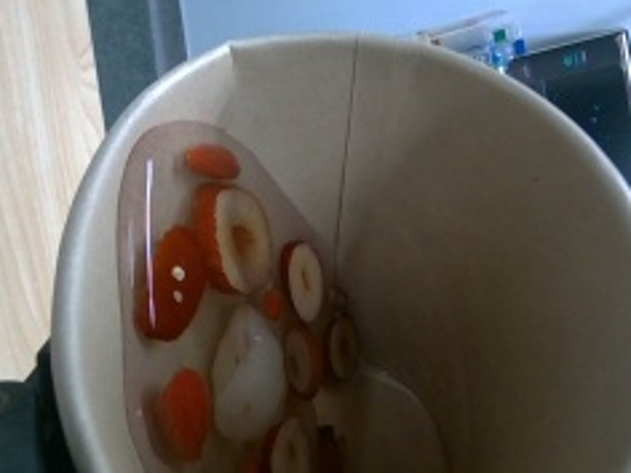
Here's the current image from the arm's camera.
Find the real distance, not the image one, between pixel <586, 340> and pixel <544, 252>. About 1.5cm
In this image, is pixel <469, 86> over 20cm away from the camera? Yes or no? No
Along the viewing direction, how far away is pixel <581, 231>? About 8.7cm
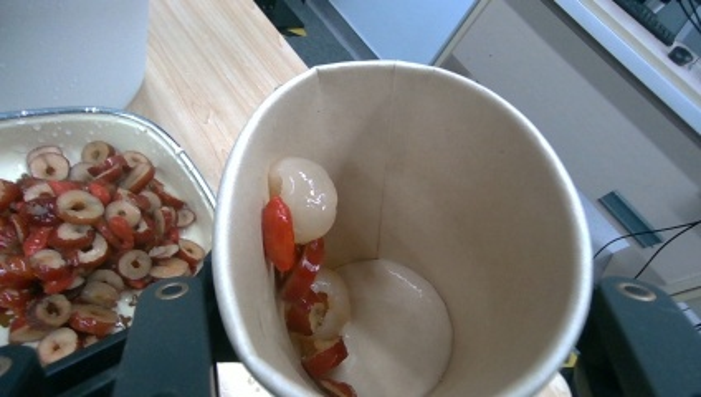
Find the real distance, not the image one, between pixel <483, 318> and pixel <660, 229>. About 140.6cm
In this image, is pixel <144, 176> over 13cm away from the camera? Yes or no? Yes
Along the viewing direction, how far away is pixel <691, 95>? About 100.8cm
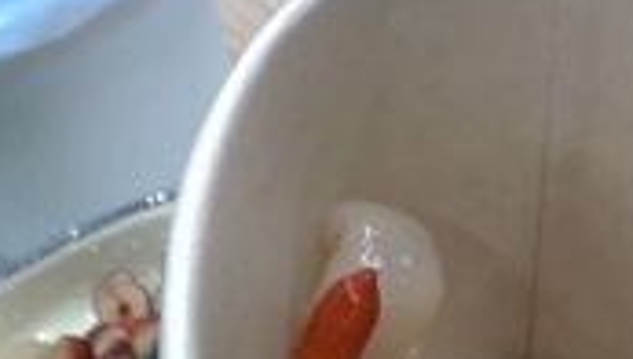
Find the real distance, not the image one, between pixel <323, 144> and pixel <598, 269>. About 7.6cm
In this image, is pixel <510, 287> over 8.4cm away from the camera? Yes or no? Yes
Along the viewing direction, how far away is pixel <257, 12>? About 59.1cm
